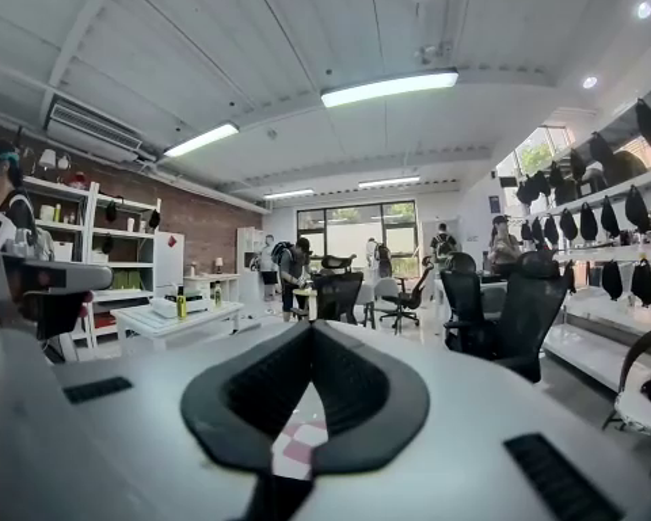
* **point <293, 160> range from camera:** 3.35 m.
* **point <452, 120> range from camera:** 2.10 m.
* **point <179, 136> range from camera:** 2.17 m.
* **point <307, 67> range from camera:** 1.35 m.
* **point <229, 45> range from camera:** 1.00 m.
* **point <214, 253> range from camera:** 4.38 m.
